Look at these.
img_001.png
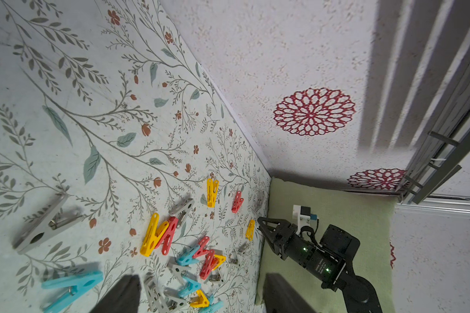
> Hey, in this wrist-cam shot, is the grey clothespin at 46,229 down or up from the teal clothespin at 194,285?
up
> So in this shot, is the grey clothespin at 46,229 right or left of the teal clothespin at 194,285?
left
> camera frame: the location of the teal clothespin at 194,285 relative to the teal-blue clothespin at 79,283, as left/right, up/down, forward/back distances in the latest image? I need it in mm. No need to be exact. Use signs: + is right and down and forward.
(108, 87, 160)
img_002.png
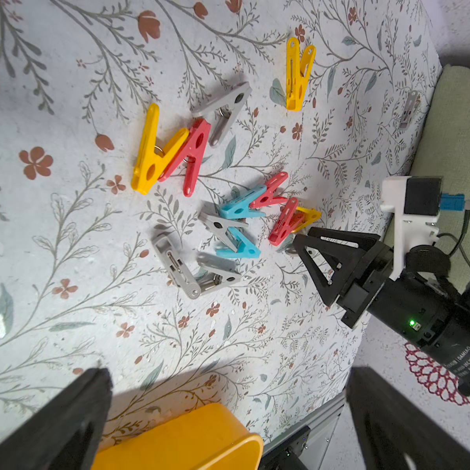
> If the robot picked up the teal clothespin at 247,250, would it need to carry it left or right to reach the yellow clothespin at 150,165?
left
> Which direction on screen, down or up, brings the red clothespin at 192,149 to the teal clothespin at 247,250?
down
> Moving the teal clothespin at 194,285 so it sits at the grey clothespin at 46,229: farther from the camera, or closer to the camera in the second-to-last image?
closer
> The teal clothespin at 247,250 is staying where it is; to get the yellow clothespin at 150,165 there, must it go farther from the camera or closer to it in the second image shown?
farther
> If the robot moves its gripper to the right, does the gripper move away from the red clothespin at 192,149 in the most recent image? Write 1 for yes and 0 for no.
1
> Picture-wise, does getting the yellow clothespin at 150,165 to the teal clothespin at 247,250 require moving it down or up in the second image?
down
